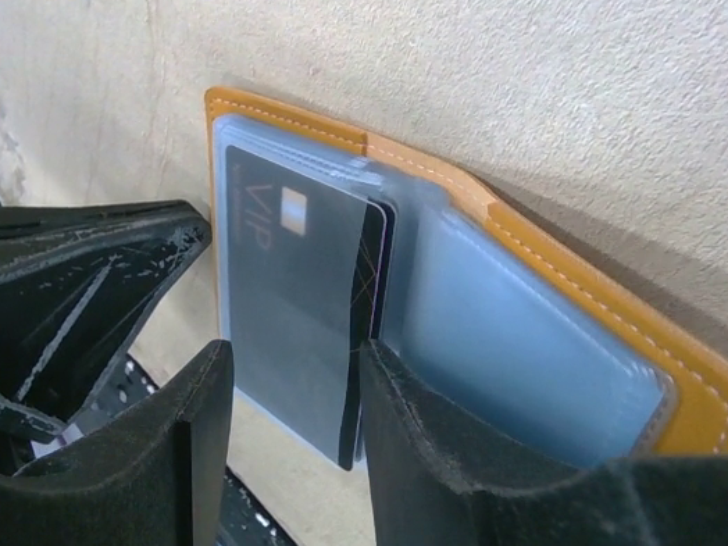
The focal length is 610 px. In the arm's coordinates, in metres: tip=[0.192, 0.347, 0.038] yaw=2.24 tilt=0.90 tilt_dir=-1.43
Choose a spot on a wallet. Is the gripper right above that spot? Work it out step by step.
Wallet: pixel (378, 250)
Spot straight below the gripper: (330, 333)
Gap right in the picture: about 0.015 m
Gap up in the picture: about 0.028 m
Picture right, in the arm's axes = (cos(yaw), sin(yaw)) = (cos(2.24), sin(2.24)) = (-0.620, 0.784)
Picture up, in the arm's axes = (-sin(yaw), cos(yaw)) = (-0.784, -0.620)
Move = gap right * picture right + gap up * picture up = 0.015 * (-0.620, 0.784) + 0.028 * (-0.784, -0.620) = (-0.031, -0.006) m
Target = tip + move = (0.192, 0.347) + (-0.031, -0.006) = (0.161, 0.341) m
Distance to move = sqrt((-0.031)^2 + (-0.006)^2) = 0.032 m
Lined up (within 0.02 m)? 0.032 >= 0.02, so no
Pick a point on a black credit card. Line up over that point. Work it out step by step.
Black credit card: pixel (309, 231)
Spot straight below the gripper: (330, 333)
Gap right in the picture: about -0.007 m
Gap up in the picture: about 0.026 m
Picture right, in the arm's axes = (cos(yaw), sin(yaw)) = (cos(2.24), sin(2.24)) = (-0.620, 0.784)
Picture up, in the arm's axes = (-sin(yaw), cos(yaw)) = (-0.784, -0.620)
Move = gap right * picture right + gap up * picture up = -0.007 * (-0.620, 0.784) + 0.026 * (-0.784, -0.620) = (-0.016, -0.022) m
Target = tip + move = (0.192, 0.347) + (-0.016, -0.022) = (0.176, 0.325) m
Distance to move = sqrt((-0.016)^2 + (-0.022)^2) = 0.027 m
Lined up already (within 0.02 m)? 0.027 >= 0.02, so no
